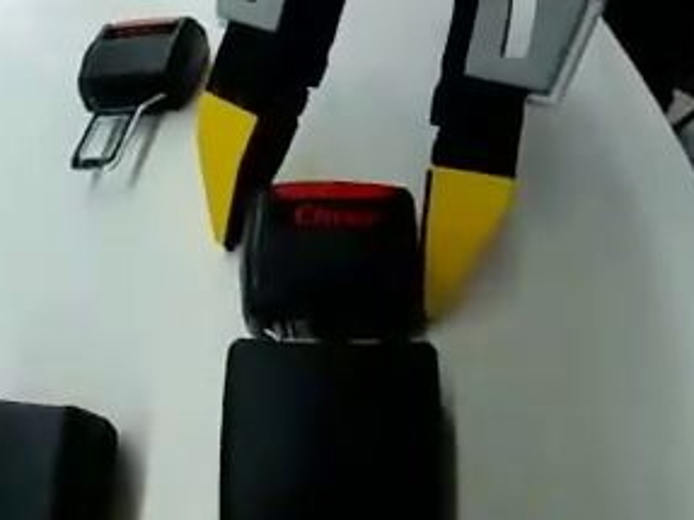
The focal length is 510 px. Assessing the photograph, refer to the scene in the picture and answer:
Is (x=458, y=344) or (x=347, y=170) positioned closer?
(x=458, y=344)

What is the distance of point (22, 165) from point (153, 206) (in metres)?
0.075

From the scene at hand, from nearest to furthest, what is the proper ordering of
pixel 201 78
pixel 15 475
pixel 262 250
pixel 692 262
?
pixel 15 475 < pixel 262 250 < pixel 692 262 < pixel 201 78

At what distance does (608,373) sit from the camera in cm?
14.7

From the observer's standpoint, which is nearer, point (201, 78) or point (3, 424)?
point (3, 424)

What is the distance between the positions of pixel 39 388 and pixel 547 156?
207 mm

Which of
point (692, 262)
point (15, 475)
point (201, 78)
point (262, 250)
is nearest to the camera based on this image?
point (15, 475)

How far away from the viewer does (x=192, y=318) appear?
0.153 m

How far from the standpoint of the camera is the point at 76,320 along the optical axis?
0.494ft

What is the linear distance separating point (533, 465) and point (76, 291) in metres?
0.155

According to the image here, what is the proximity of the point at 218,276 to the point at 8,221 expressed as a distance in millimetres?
97

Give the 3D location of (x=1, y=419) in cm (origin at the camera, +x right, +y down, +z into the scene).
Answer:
(-8.7, 3.9, 10.3)

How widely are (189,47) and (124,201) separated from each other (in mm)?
78

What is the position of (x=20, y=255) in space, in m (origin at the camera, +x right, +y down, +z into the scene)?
(-0.122, -0.004, 0.164)

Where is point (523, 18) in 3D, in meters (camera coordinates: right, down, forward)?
(0.103, -0.142, 0.263)

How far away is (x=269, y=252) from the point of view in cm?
13.7

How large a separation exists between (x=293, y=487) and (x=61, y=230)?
133 mm

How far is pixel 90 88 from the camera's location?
19.1cm

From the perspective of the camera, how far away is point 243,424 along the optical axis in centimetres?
10.5

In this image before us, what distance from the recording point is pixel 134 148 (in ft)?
0.634

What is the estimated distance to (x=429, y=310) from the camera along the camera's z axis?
14.9 cm

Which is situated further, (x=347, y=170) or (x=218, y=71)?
(x=347, y=170)

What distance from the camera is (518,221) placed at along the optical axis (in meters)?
0.179
